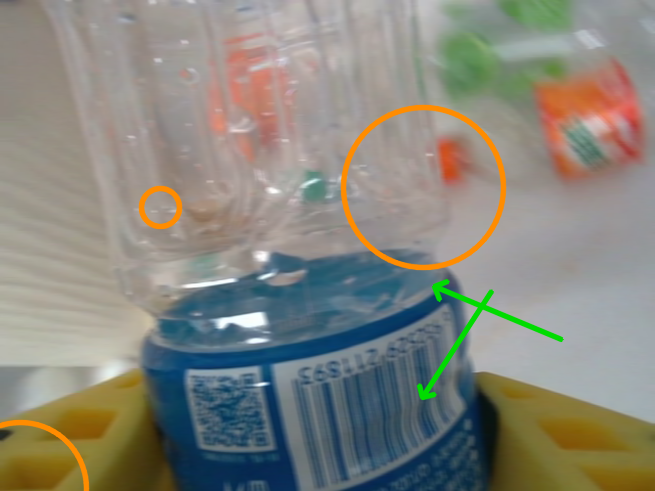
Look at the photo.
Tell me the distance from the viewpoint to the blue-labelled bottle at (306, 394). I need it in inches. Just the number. 2.3
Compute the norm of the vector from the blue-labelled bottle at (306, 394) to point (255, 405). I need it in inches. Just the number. 0.3
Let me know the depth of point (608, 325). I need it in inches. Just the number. 8.6
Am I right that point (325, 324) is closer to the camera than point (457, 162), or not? Yes
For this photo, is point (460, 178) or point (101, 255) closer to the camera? point (101, 255)
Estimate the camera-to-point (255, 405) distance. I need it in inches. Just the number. 2.3
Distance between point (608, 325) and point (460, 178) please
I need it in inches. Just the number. 4.9
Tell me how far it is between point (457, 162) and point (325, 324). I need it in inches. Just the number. 8.9
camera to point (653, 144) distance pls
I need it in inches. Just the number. 9.4
